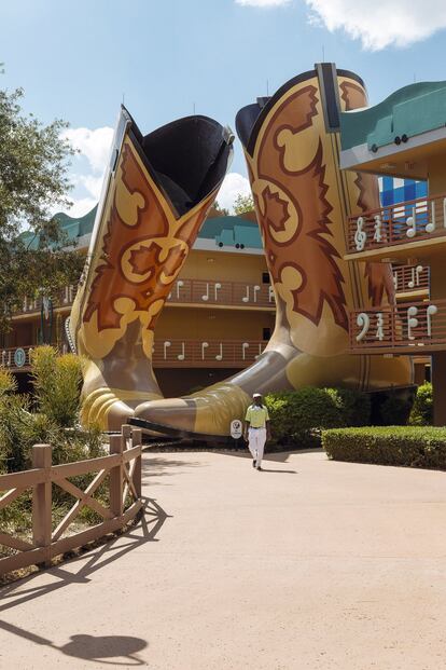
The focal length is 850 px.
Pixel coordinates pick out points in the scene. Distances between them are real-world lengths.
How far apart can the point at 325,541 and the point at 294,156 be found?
48.6 ft

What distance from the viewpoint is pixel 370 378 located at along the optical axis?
2109 centimetres

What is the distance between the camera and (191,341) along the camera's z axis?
109 feet

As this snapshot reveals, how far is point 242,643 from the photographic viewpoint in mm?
4621

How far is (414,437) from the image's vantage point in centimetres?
1438

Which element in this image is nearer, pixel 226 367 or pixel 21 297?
pixel 21 297

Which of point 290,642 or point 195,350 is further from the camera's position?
point 195,350

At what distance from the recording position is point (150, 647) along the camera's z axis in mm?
4570

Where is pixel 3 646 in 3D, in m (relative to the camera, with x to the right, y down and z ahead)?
(-1.19, 1.69, 4.62)

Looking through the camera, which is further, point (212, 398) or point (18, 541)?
point (212, 398)

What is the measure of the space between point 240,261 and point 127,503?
2759 cm

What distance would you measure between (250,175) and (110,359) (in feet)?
19.7

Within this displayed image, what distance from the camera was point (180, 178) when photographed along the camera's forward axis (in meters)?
23.8

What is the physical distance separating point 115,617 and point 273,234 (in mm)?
17010

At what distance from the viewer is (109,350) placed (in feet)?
72.4

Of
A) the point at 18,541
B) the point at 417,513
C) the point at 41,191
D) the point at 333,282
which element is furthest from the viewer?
the point at 333,282

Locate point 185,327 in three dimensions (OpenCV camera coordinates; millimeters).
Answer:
(-1524, -309, 34969)

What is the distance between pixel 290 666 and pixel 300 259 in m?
17.3

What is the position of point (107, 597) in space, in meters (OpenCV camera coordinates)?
(-0.78, 1.76, 5.72)

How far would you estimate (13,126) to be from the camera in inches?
680

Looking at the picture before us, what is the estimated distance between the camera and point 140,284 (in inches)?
870

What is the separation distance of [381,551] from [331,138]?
604 inches

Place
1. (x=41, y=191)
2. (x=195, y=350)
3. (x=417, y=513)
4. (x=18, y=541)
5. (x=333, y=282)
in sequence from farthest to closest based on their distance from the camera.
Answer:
(x=195, y=350), (x=333, y=282), (x=41, y=191), (x=417, y=513), (x=18, y=541)
